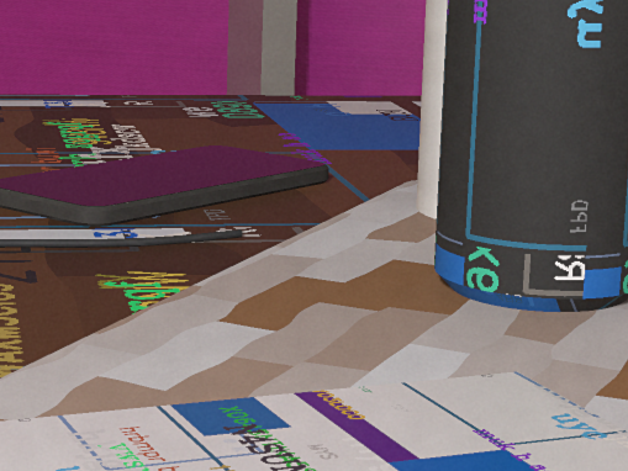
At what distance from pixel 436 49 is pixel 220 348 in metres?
0.23

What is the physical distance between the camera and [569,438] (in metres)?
0.44

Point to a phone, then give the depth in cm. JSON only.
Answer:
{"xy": [152, 185], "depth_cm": 71.6}

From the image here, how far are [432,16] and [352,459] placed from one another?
0.32m

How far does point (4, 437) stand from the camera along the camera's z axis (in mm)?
423

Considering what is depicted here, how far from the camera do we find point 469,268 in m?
0.57

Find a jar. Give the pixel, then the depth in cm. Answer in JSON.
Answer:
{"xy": [552, 100], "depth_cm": 54.5}

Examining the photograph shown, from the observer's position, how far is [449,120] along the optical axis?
1.874 ft

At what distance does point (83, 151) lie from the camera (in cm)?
84.2

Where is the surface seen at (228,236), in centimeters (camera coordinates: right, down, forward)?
(-3.3, 0.0, 65.6)

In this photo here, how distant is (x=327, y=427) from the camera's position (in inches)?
17.37

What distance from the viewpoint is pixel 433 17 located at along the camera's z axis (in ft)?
2.29

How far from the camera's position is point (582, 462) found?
42.3 cm

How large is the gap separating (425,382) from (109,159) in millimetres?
370

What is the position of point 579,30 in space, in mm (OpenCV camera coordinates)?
(83, -64, 540)
